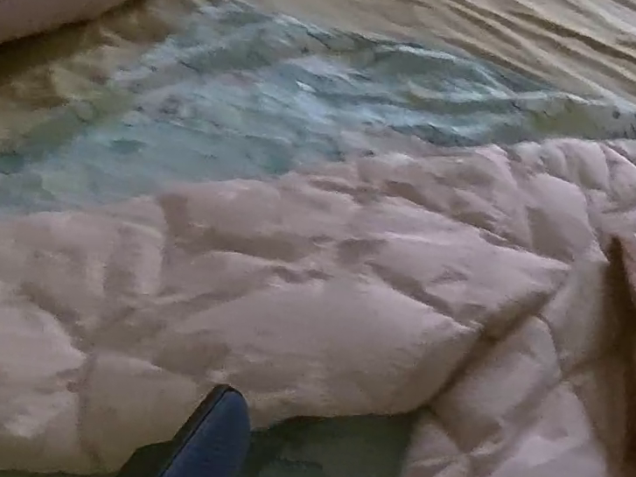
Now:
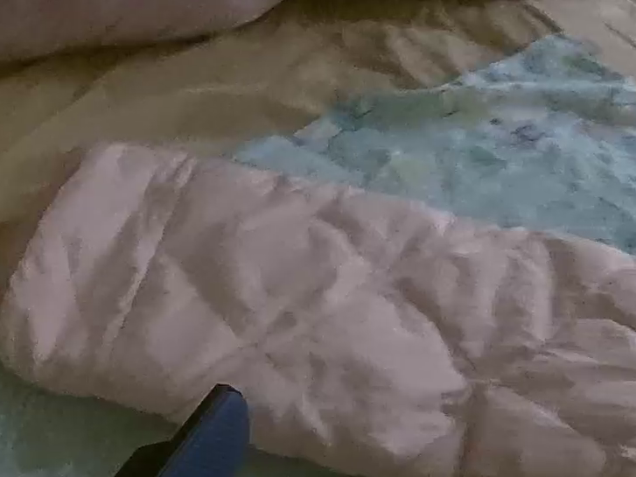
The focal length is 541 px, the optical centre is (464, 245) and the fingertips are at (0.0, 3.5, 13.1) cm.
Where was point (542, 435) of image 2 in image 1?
[131, 383]
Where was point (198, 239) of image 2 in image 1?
out of view
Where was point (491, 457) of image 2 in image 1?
[95, 418]
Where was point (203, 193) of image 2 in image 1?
out of view
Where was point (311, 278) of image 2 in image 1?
out of view
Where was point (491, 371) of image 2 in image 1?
[103, 339]
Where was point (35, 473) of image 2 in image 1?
out of view
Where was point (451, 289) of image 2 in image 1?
[62, 276]
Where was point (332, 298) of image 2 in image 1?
out of view
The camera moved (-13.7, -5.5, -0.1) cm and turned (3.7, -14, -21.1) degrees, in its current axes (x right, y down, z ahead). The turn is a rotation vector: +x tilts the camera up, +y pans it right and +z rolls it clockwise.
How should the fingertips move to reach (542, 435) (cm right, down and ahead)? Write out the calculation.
In image 1: (131, 383)
Lens distortion: too large to triangulate
Depth by eye ≈ 22.2 cm
Right of the camera ≈ 3.4 cm
Down from the camera ≈ 8.2 cm
Offset = (right, down, depth) - fingertips = (3.4, 8.2, 22.2) - (0.0, 3.5, 13.1) = (3.4, 4.7, 9.1) cm
If I closed now, would that point be between the fingertips? no
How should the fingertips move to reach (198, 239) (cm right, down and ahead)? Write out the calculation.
In image 1: out of view, so can't triangulate
Depth by eye ≈ 23.4 cm
Right of the camera ≈ -12.6 cm
Down from the camera ≈ -0.3 cm
Offset = (right, down, depth) - fingertips = (-12.6, -0.3, 23.4) - (0.0, 3.5, 13.1) = (-12.6, -3.8, 10.3) cm
If I closed now, would that point be between the fingertips? no
